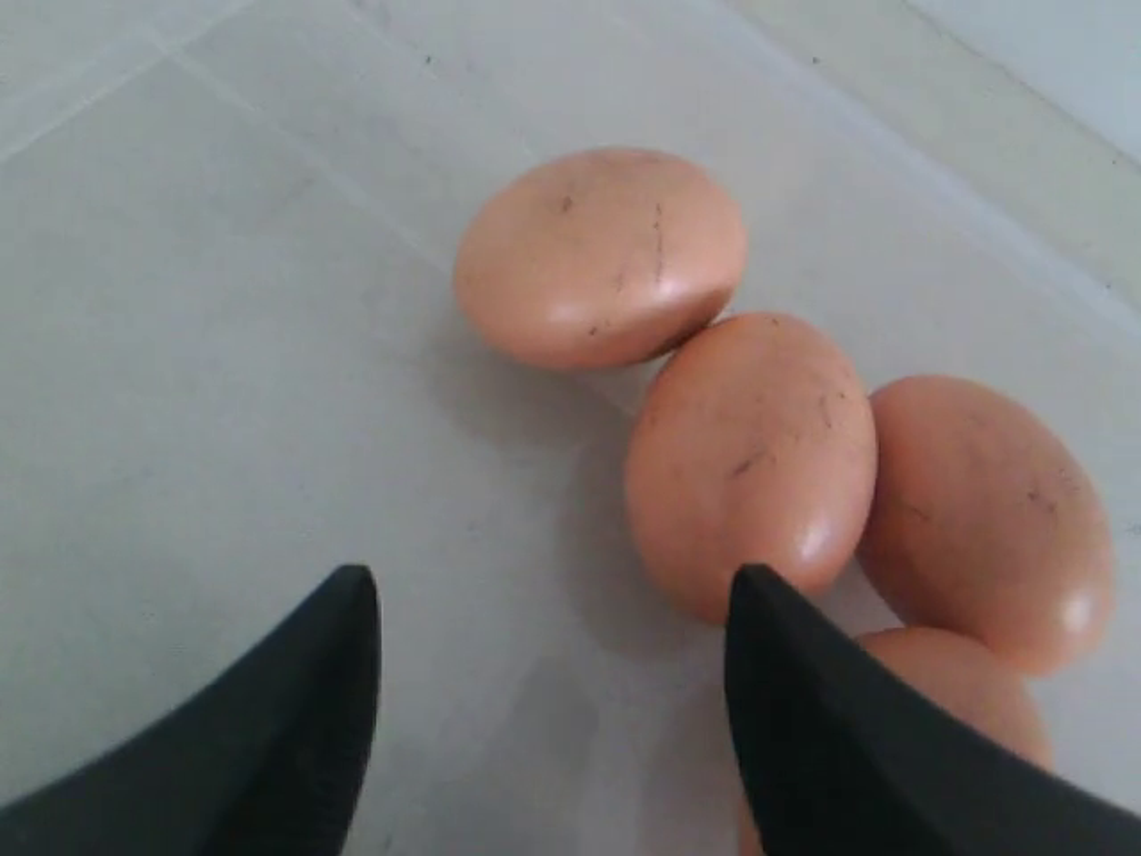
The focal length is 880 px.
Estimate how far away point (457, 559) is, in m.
0.168
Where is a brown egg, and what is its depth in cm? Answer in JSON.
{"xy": [592, 266], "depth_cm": 15.4}
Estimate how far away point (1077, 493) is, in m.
0.157
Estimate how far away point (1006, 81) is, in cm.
29.1
